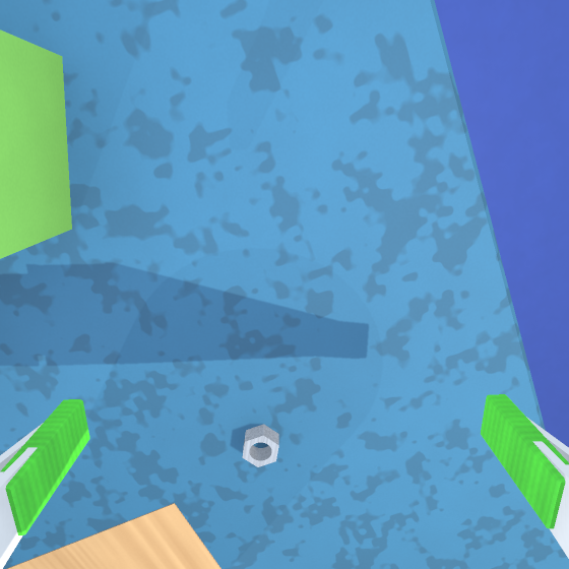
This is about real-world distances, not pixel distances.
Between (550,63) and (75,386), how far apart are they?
117.3cm

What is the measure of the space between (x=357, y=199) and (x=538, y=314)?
1.219 metres

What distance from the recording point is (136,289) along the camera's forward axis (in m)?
0.138

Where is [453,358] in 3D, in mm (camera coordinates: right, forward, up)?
(62, 150, -27)

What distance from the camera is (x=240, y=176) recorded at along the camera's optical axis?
0.127 m

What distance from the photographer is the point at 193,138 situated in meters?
0.123

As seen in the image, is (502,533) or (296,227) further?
(502,533)

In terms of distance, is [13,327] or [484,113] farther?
[484,113]

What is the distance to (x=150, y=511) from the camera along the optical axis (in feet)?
0.554

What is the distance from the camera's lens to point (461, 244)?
136 millimetres

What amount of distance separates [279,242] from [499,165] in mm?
1054

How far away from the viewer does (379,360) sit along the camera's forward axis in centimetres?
14.9

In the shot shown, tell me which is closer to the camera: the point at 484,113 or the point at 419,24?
the point at 419,24

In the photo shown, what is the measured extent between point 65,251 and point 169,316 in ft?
0.128

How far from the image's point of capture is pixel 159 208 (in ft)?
0.425

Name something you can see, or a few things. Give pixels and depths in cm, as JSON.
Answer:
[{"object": "nut", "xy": [260, 453], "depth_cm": 15.7}]

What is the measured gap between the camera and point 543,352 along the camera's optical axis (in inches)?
46.21

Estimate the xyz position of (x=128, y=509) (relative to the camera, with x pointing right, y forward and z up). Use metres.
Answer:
(-0.064, 0.168, -0.093)
